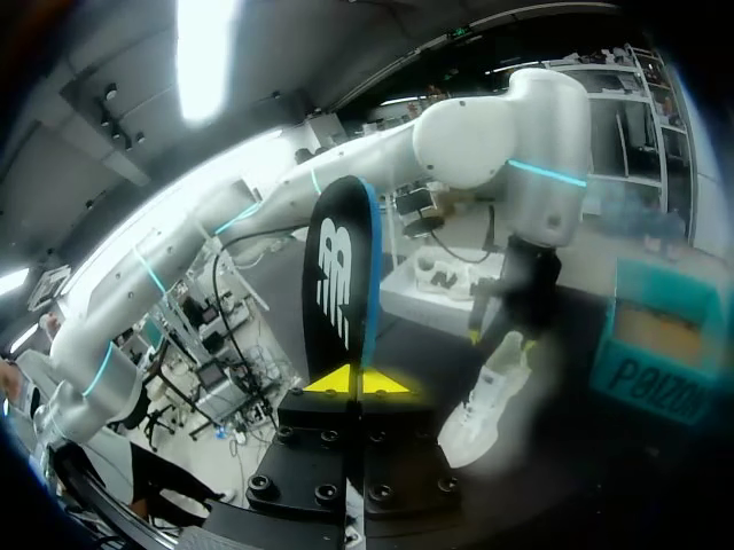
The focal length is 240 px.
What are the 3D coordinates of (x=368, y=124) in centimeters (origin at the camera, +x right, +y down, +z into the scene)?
(15.9, -273.6, 369.5)

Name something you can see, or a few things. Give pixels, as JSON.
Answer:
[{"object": "insole", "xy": [342, 288]}]

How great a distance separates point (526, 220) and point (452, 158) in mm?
107

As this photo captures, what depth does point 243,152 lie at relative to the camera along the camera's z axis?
12.659 feet

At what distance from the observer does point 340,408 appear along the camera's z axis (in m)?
0.07

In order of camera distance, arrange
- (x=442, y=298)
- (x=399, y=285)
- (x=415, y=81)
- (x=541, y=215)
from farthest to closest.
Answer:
1. (x=415, y=81)
2. (x=399, y=285)
3. (x=442, y=298)
4. (x=541, y=215)

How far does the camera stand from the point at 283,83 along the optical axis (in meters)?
3.25

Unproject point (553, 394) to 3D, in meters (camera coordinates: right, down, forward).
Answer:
(0.402, 0.243, 0.338)

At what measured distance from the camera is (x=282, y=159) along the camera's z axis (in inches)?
168.20

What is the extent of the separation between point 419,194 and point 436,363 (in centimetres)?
175.2

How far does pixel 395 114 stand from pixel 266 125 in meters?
2.58

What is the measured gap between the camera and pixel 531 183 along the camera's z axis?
7.19 inches

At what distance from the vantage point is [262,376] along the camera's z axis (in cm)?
191.9

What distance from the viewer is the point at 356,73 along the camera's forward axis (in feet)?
10.50

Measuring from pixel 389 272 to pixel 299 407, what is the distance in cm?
100.6

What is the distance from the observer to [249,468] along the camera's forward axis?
1166 mm

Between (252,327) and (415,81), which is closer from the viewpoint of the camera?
(252,327)

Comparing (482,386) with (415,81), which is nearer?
(482,386)
